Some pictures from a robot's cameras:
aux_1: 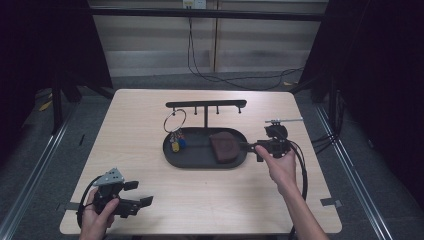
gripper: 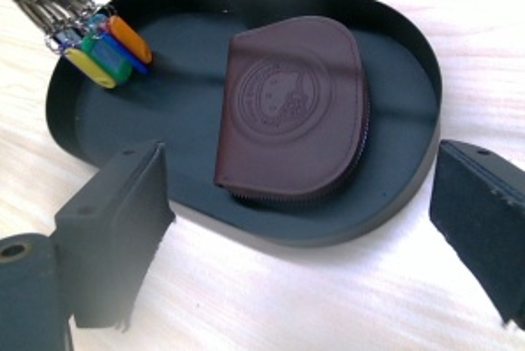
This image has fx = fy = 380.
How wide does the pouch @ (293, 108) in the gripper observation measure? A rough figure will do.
Around 9 centimetres, I'd say.
